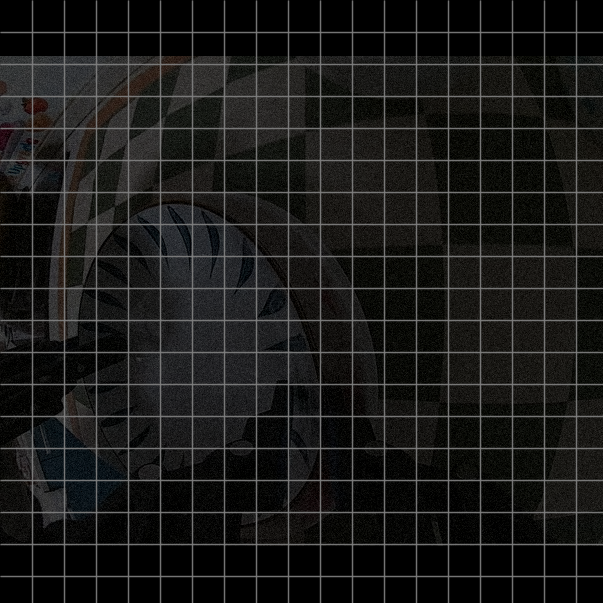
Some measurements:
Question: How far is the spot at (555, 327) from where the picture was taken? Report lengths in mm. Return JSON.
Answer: {"result_mm": 110}

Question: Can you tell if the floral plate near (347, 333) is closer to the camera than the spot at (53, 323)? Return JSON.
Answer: {"result": true}

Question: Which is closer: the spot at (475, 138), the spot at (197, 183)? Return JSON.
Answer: {"result": "spot at (475, 138)"}

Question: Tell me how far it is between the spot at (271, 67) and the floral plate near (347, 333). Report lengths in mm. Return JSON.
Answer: {"result_mm": 214}

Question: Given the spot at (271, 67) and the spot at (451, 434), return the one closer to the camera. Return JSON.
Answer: {"result": "spot at (451, 434)"}

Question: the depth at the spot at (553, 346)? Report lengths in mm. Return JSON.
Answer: {"result_mm": 110}

